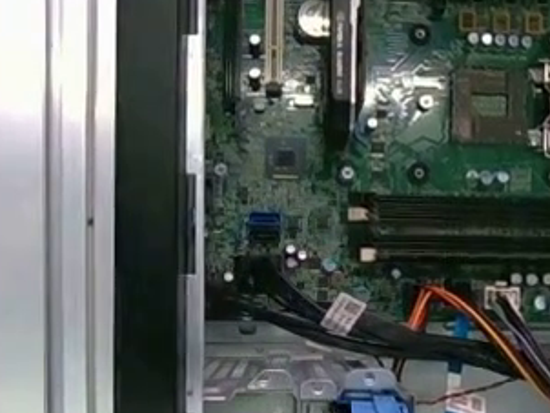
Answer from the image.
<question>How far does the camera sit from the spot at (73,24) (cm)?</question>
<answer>42.0</answer>
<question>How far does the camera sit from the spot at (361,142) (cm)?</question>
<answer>39.3</answer>
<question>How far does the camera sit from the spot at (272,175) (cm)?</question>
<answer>39.1</answer>
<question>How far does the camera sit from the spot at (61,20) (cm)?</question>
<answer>42.0</answer>
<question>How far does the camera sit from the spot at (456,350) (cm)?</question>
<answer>32.4</answer>
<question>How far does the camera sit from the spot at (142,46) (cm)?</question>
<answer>23.6</answer>
